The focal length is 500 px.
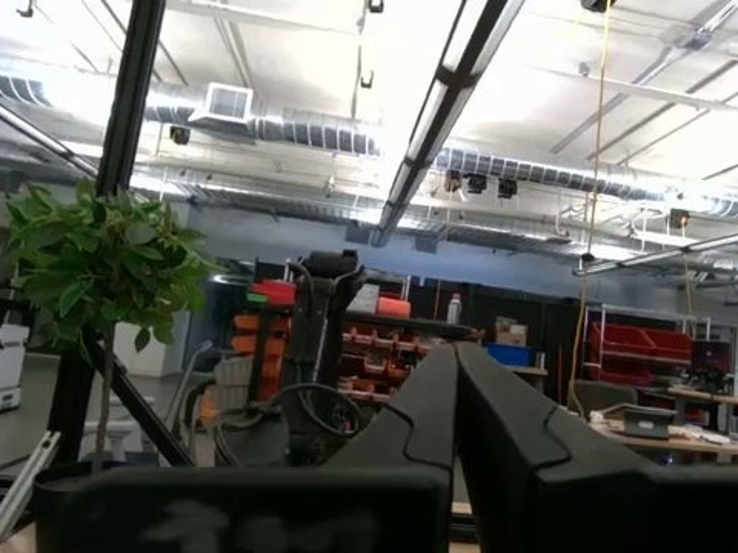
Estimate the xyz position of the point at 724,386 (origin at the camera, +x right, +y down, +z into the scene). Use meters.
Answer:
(2.621, 0.811, 3.457)

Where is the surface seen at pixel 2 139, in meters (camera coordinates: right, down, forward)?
(-3.261, -1.227, 4.638)

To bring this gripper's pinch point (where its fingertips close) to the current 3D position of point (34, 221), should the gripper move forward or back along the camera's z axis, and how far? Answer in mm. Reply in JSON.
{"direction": "forward", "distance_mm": 402}

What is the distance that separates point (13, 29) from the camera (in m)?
3.448

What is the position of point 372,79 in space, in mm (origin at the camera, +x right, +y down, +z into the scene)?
(32, -1380, 3483)

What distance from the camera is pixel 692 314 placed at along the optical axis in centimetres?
471.8

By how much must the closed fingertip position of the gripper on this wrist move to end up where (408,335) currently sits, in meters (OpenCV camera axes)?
(0.174, 0.266, 2.275)

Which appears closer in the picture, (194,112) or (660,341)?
(194,112)

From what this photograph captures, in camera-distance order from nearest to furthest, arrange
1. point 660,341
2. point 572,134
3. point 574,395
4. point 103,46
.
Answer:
1. point 574,395
2. point 103,46
3. point 572,134
4. point 660,341

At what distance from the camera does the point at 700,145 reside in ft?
12.300

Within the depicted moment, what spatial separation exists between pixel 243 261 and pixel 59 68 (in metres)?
2.153

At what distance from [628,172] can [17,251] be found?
4.332 meters

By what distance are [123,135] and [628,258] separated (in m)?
5.084

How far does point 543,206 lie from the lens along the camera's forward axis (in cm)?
486.4

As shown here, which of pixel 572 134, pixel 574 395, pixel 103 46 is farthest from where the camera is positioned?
pixel 572 134

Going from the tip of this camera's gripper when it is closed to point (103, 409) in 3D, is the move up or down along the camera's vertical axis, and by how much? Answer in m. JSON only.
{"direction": "down", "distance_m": 0.140}

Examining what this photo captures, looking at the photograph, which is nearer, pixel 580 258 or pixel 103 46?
pixel 103 46

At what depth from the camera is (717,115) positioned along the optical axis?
3396 millimetres

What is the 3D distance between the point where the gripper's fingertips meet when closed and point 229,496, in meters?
0.078

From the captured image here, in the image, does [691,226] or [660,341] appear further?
[691,226]

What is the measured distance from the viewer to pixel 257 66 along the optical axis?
3.595m

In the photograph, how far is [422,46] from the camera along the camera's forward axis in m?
3.095

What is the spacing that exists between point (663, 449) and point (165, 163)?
4.676 m

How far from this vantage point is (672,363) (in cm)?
413.6

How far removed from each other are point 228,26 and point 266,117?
66.6cm

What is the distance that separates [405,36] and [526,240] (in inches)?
103.51

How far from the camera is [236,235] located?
16.870 ft
